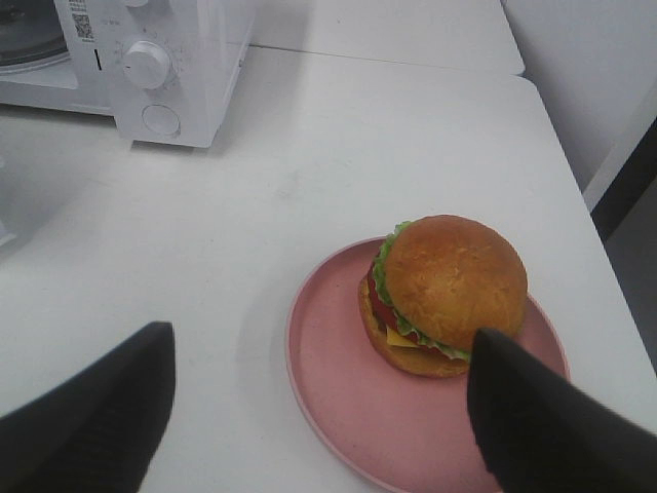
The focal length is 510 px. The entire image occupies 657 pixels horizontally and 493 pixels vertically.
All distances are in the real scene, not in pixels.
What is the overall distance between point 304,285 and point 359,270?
58mm

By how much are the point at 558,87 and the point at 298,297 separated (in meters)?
0.502

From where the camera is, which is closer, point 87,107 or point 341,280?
point 341,280

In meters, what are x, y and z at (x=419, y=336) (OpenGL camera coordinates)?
(0.060, -0.072, -0.342)

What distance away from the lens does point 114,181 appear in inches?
19.56

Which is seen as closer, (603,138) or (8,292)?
(8,292)

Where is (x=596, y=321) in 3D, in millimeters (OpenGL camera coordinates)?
(221, -78, -427)

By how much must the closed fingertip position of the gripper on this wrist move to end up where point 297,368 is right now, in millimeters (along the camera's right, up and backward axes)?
(-22, -67, -240)

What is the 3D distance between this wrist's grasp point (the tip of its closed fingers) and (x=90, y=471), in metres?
0.060

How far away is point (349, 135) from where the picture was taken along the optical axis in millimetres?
570

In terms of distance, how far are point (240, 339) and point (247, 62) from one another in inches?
15.68

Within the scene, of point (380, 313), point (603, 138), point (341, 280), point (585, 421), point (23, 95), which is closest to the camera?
point (585, 421)

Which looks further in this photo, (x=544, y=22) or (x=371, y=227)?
(x=544, y=22)

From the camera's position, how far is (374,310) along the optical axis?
1.218 ft

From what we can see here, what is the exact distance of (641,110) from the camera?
54.3 centimetres

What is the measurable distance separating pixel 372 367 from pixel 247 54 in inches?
18.01

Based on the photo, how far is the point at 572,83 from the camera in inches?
25.74

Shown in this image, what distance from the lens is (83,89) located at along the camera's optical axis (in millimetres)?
478

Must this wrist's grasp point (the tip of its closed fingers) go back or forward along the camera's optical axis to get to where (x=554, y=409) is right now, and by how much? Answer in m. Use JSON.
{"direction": "back", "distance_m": 0.032}

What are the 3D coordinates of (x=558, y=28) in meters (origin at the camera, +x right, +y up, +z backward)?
(0.306, 0.265, -0.690)

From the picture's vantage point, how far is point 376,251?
0.434m

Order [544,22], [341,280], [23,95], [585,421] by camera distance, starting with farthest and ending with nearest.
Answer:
[544,22], [23,95], [341,280], [585,421]

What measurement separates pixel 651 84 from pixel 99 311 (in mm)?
568

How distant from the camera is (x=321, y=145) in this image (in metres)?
0.556

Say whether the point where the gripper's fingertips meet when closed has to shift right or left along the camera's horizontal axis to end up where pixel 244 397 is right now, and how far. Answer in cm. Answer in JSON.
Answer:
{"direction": "left", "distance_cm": 5.9}

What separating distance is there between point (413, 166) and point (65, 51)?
38.8 centimetres

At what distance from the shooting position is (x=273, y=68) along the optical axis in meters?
0.649
